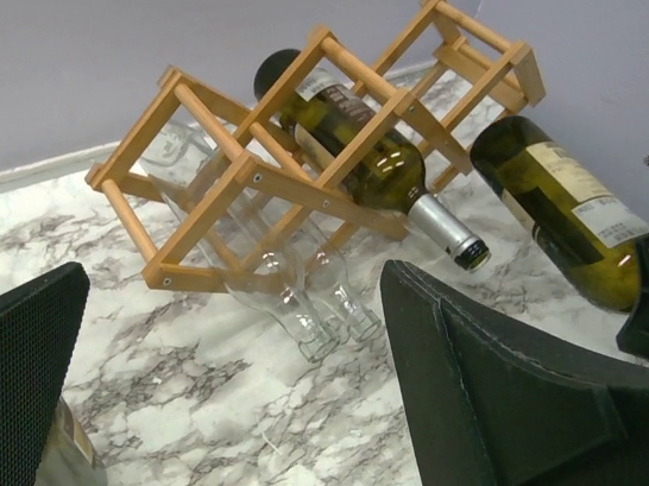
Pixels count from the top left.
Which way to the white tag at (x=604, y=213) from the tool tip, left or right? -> right
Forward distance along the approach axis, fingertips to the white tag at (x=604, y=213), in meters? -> 0.181
